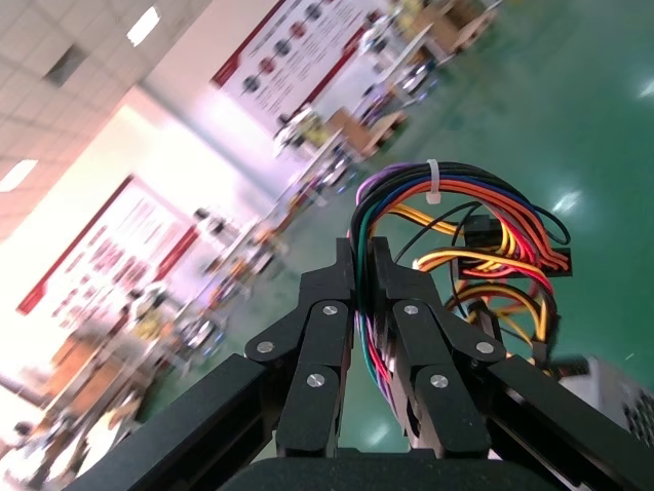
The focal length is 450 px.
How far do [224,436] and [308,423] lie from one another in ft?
0.067

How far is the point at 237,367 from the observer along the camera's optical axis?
101mm

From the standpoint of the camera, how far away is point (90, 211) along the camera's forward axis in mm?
7303

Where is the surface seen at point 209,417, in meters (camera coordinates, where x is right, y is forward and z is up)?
(-0.023, 0.086, -0.033)

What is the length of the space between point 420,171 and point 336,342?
9.1 cm

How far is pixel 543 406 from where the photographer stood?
0.088m

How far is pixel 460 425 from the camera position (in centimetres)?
8.2

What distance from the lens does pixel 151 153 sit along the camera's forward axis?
7284 millimetres

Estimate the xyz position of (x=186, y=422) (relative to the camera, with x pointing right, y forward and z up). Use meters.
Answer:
(-0.027, 0.085, -0.034)

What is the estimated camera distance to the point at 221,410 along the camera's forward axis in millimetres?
89

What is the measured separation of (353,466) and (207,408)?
34 mm

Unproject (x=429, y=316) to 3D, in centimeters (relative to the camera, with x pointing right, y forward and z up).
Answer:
(2.7, 11.9, -1.9)

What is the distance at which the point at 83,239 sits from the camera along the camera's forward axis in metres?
7.271

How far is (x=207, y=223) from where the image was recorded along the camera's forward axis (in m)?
7.433

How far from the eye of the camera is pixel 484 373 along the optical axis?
4.02 inches
